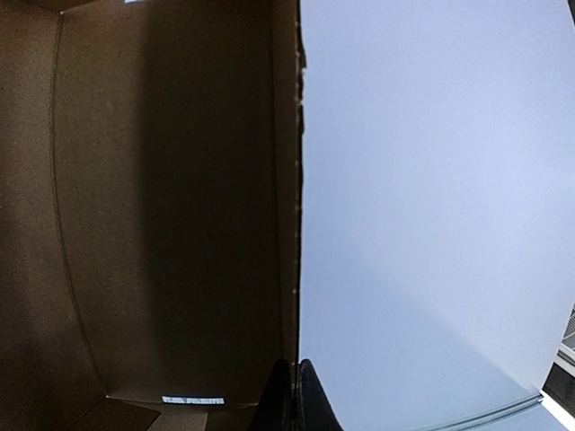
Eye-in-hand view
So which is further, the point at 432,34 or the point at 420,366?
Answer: point at 420,366
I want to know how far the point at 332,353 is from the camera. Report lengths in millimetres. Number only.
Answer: 568
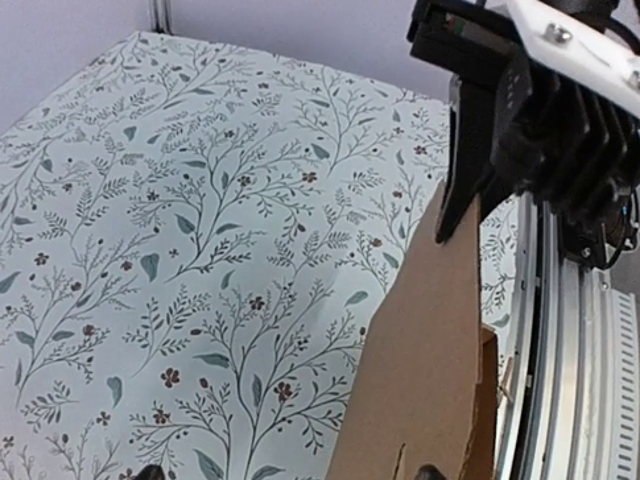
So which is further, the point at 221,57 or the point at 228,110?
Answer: point at 221,57
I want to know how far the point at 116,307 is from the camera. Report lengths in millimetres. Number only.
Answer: 387
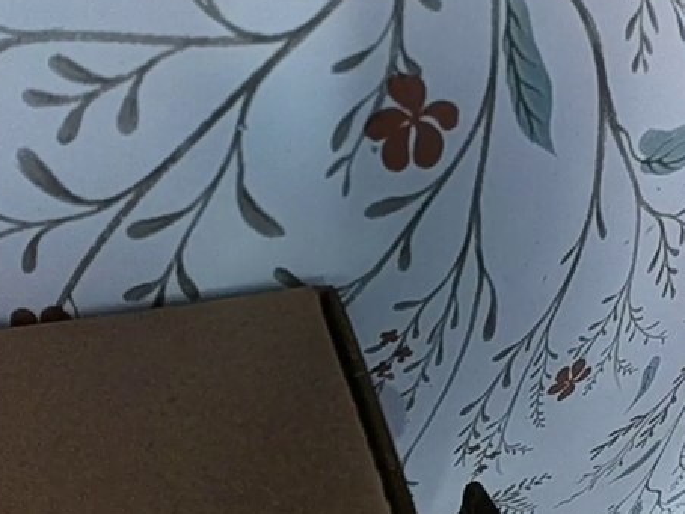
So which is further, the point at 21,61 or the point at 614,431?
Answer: point at 614,431
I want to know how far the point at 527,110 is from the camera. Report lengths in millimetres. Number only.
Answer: 81
